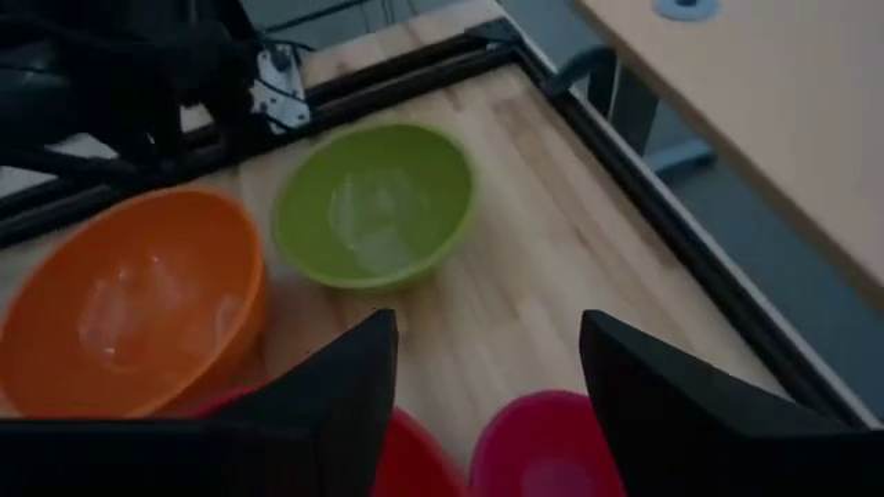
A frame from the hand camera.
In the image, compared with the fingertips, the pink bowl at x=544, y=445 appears lower.
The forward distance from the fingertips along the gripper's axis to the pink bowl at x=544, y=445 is 0.167 m.
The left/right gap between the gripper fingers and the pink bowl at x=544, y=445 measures 0.064 m right.
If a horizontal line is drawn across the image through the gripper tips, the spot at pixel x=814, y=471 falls below it.
